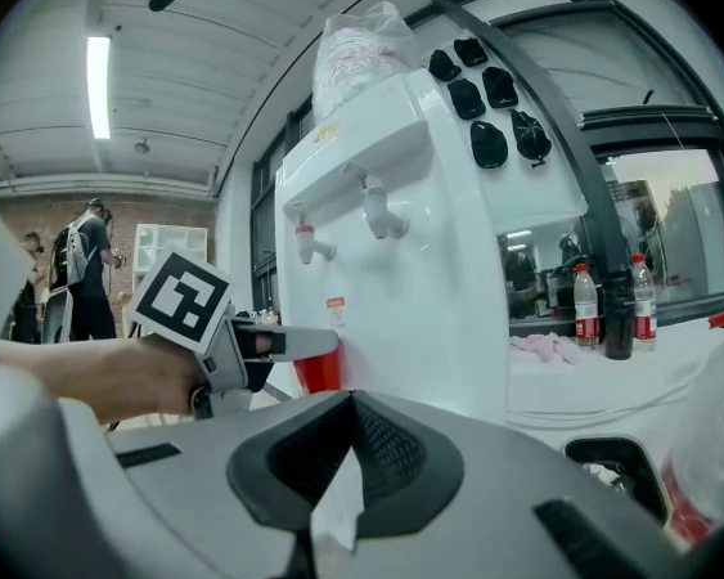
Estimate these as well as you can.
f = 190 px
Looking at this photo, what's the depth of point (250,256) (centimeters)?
205.6 centimeters
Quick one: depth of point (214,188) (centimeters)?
250.9 centimeters
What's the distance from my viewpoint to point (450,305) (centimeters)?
17.8 centimeters
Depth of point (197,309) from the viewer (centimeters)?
10.4 centimeters
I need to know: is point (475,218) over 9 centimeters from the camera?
yes
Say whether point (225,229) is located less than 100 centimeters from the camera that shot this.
no
